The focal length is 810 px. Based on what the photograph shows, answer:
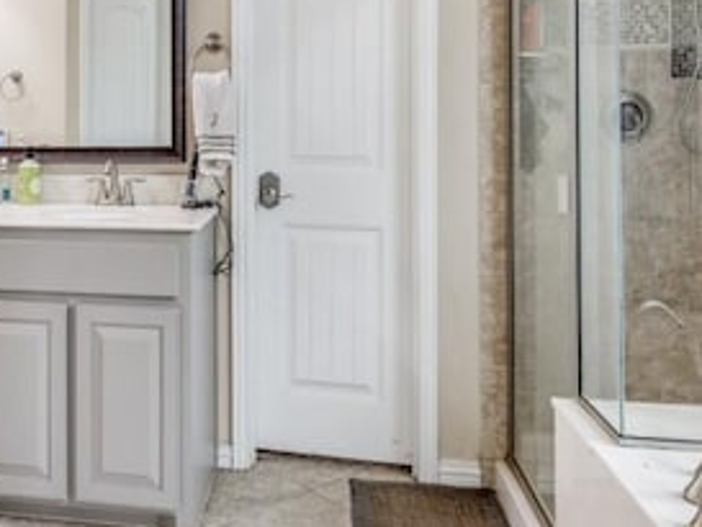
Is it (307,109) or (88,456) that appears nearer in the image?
(88,456)

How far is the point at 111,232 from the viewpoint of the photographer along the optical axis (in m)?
2.16

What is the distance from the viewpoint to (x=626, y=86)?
2.23m

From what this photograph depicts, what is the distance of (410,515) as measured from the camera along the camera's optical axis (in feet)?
8.67

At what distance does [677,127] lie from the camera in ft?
8.19

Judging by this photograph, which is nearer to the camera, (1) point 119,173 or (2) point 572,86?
(2) point 572,86

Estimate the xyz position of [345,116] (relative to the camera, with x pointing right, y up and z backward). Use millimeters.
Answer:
(-23, 498, -2777)

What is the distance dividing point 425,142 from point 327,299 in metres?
0.63

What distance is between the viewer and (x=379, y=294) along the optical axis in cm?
288

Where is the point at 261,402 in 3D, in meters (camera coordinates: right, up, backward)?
(-0.33, -0.48, -2.97)

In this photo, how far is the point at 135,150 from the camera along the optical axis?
2646 millimetres

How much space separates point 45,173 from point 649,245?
6.08ft

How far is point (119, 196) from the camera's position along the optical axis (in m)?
2.64

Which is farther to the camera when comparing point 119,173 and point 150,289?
point 119,173

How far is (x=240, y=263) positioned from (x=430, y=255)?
61 cm

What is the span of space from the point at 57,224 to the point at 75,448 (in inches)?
24.7

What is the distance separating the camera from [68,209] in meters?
2.52

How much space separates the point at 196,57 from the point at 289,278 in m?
0.83

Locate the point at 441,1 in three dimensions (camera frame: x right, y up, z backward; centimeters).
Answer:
(28, 85, -265)

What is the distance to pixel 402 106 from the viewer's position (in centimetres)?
276

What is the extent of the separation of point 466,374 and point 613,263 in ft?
2.72
